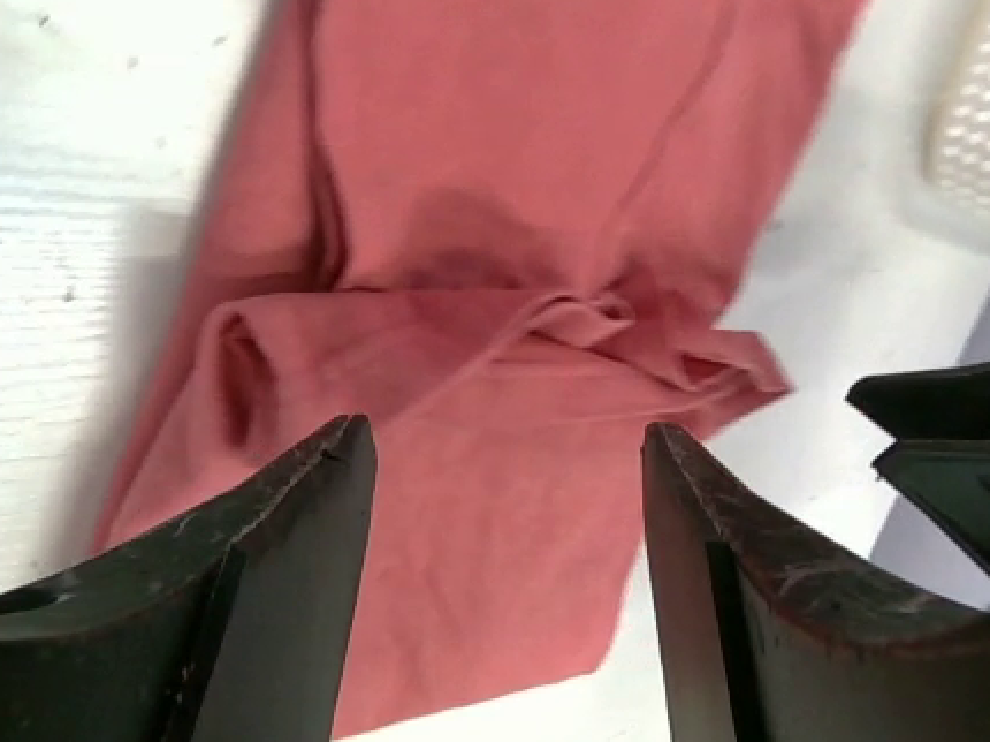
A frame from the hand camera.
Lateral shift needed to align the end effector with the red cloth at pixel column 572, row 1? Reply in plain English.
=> Relative to the jaws, the side-to-side position of the red cloth at pixel column 572, row 1 is 0.014 m to the right.
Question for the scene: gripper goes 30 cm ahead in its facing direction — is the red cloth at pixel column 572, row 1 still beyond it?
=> No
